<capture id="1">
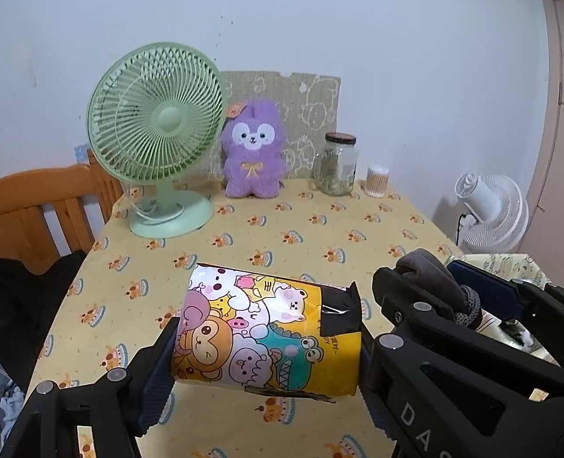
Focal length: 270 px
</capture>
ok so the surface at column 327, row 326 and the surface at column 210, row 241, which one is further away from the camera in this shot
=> surface at column 210, row 241
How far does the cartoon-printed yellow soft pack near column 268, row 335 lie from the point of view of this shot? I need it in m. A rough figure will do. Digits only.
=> 0.09
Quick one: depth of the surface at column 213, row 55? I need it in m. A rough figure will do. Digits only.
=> 0.50
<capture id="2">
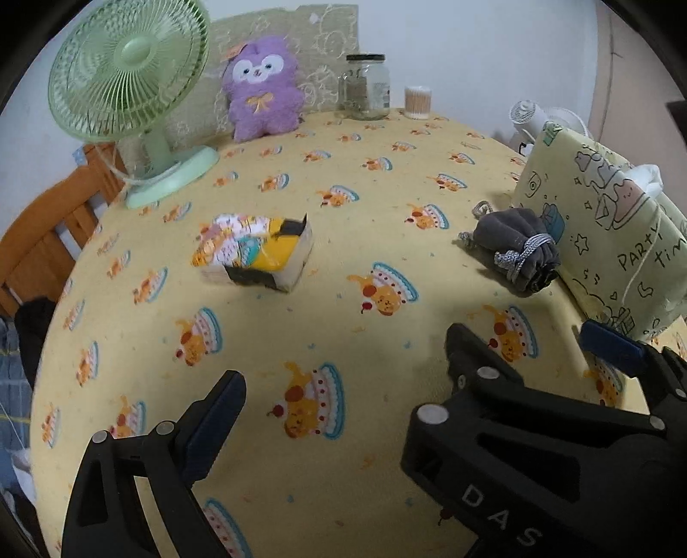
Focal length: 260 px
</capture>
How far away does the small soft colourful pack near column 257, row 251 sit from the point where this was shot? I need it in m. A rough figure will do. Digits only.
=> 0.15
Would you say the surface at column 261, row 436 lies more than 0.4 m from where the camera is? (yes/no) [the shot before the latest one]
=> no
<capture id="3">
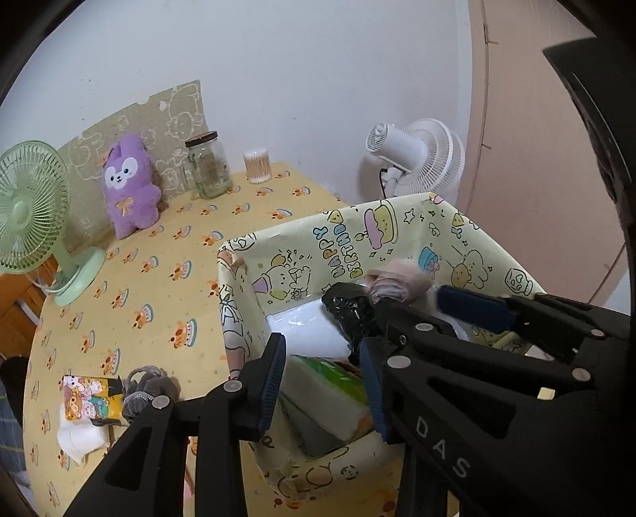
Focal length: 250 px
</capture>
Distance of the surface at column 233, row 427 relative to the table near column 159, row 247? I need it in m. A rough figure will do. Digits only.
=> 0.41
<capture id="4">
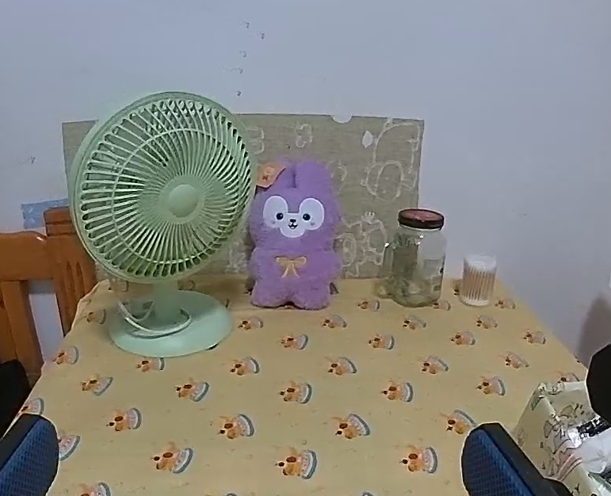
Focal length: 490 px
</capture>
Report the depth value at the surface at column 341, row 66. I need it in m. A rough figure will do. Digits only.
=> 0.74
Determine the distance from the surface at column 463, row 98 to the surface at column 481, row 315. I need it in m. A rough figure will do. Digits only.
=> 0.36
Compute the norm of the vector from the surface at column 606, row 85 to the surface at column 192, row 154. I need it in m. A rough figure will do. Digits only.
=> 0.80
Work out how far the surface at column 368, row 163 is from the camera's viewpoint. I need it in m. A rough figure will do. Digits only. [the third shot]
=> 0.75
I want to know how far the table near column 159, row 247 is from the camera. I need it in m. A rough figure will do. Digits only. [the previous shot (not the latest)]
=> 0.36
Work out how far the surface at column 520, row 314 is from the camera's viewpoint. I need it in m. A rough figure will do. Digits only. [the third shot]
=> 0.10
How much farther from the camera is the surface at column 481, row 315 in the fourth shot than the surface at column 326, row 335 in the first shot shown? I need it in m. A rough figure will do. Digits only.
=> 0.63
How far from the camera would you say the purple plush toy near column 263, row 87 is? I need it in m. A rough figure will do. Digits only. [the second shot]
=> 0.32
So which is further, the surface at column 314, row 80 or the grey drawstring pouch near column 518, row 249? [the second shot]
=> surface at column 314, row 80
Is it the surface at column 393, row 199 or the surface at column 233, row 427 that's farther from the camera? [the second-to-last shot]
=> surface at column 393, row 199
